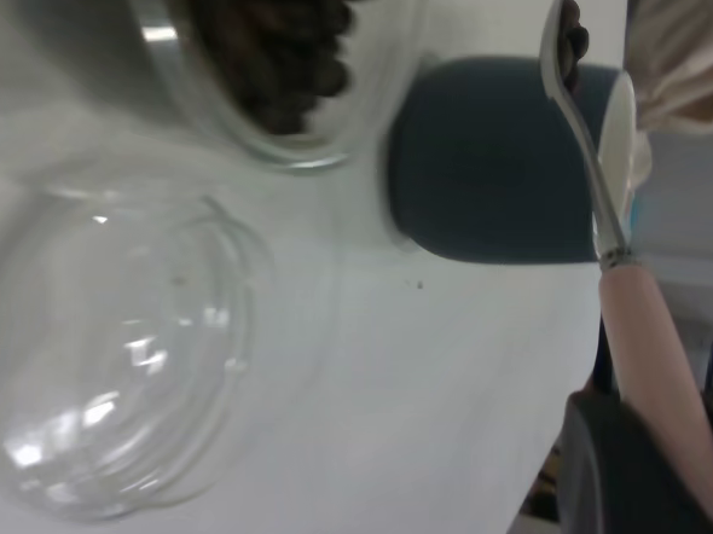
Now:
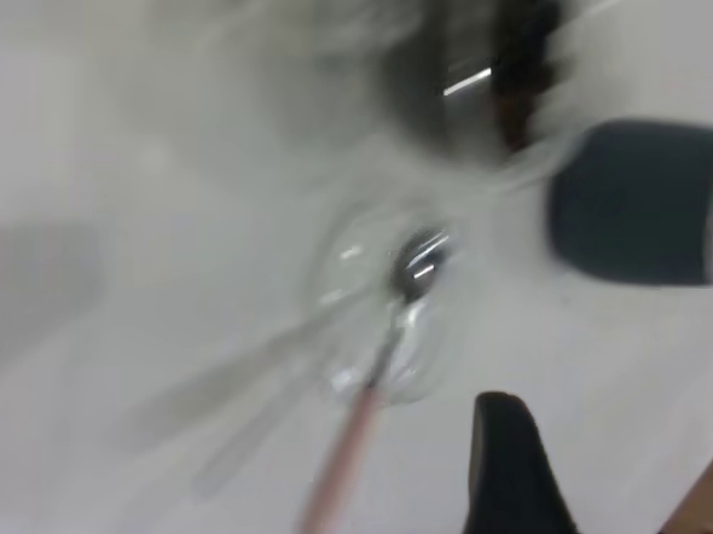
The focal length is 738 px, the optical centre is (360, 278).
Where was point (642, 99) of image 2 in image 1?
[495, 28]
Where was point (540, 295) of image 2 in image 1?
[385, 283]
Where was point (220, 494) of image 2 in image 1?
out of view
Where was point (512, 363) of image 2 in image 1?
[354, 374]
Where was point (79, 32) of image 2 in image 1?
out of view
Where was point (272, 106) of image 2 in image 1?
out of view
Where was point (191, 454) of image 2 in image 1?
out of view
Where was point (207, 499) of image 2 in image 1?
out of view
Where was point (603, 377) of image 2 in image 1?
[463, 363]
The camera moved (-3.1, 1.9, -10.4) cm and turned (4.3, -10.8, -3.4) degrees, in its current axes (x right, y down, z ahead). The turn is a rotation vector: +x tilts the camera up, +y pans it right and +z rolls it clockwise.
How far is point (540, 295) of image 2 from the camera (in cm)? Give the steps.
Same point in image 1: (385, 283)
Lens distortion: small
Without the rotation = (385, 283) rotated by (-4.3, 10.8, 3.4) degrees = (525, 345)
Disparity in y = 345 − 295 = 50 px
Pixels from centre = 345 − 278 = 67 px
Depth = (focal length × move down − pixels from centre × move ahead) ÷ disparity = (738 × 1.9 − 67 × (-10.4)) ÷ 50 = (1402.2 − (-696.8)) ÷ 50 = 2099 ÷ 50 = 42.0 cm
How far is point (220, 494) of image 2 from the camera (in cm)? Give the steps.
Same point in image 1: out of view, so can't triangulate
Estimated depth ≈ 26.4 cm
